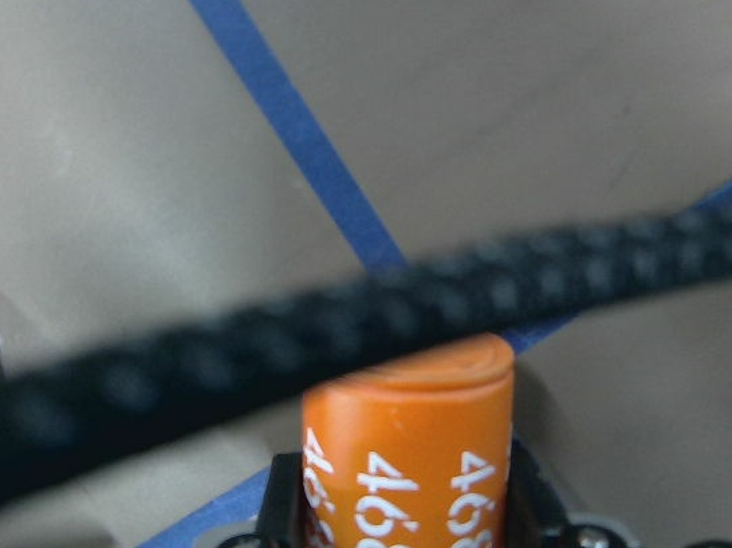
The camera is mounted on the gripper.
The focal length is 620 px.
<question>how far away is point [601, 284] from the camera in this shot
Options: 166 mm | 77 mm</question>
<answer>166 mm</answer>
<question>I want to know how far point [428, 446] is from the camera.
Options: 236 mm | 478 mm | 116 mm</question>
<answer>116 mm</answer>
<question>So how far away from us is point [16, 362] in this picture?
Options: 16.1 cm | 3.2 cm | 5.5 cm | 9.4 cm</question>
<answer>16.1 cm</answer>
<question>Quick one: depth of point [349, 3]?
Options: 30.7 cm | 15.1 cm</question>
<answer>15.1 cm</answer>
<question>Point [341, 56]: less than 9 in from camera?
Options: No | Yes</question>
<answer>Yes</answer>
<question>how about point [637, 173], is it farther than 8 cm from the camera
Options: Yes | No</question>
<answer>Yes</answer>
